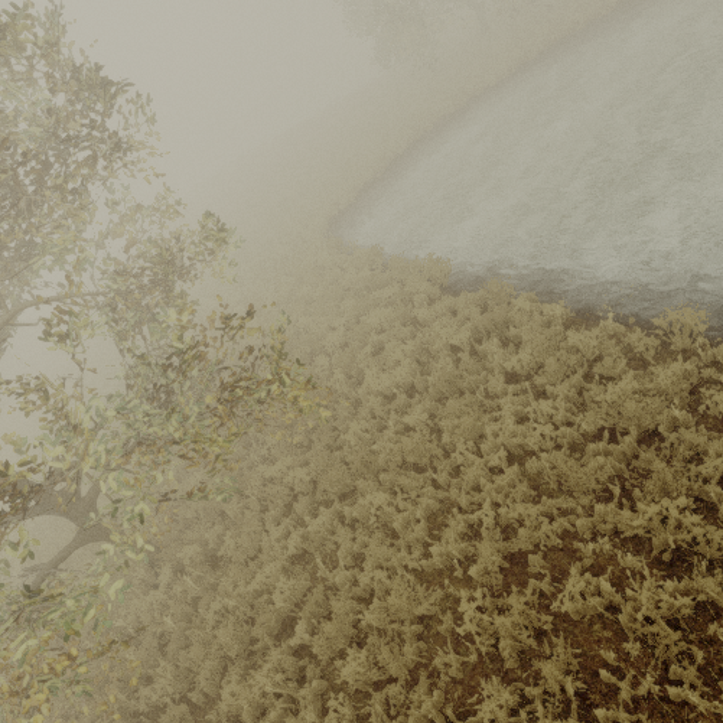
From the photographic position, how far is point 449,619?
20.7ft

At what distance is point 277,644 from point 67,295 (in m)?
6.15

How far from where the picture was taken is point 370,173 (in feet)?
68.8

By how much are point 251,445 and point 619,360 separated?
26.9 feet

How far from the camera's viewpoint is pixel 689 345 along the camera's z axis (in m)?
7.45

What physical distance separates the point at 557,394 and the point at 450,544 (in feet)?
10.2

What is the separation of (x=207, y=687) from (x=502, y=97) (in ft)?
73.1

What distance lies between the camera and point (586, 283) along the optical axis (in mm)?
9745

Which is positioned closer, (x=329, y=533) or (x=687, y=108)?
(x=329, y=533)

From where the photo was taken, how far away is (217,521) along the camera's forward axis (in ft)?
32.0

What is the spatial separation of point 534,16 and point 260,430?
1113 inches

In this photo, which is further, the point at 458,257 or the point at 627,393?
the point at 458,257

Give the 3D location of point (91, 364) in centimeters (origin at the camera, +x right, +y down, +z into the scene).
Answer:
(-1376, 14, 2248)

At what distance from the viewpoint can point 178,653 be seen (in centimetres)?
811

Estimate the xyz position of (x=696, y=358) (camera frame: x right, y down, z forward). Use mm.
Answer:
(4805, -50, 7069)

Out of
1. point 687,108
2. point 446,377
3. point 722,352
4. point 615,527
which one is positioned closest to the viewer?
point 615,527

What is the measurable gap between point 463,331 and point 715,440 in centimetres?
485

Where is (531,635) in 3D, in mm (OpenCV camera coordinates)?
(2008, 3271, 5740)

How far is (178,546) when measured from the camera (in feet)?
31.9

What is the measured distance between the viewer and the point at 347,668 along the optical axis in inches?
239

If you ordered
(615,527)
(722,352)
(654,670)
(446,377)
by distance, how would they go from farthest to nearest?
1. (446,377)
2. (722,352)
3. (615,527)
4. (654,670)

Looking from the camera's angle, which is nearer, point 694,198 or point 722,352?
point 722,352

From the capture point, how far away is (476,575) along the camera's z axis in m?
6.47
